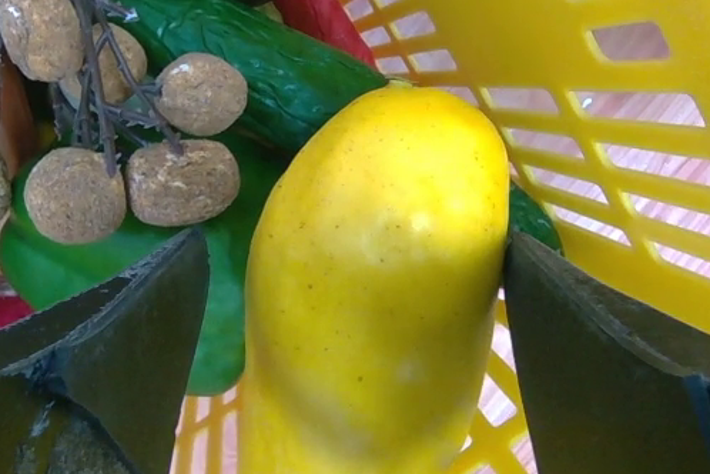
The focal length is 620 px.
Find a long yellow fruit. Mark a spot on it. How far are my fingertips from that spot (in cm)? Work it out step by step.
Where the fingertips would meet: at (356, 241), depth ≈ 14.9 cm
Long yellow fruit: at (374, 293), depth ≈ 12.4 cm
Ahead = object depth - fingertip depth = 12.4 - 14.9 = -2.5 cm
Right of the fingertips ≈ 0.4 cm
Down from the fingertips ≈ 0.8 cm
Straight-line distance = sqrt(ahead^2 + right^2 + down^2) = sqrt((-2.5)^2 + 0.4^2 + 0.8^2) = 2.7 cm
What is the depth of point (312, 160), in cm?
13.4
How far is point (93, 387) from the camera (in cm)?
8.2
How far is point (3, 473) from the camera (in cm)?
6.2
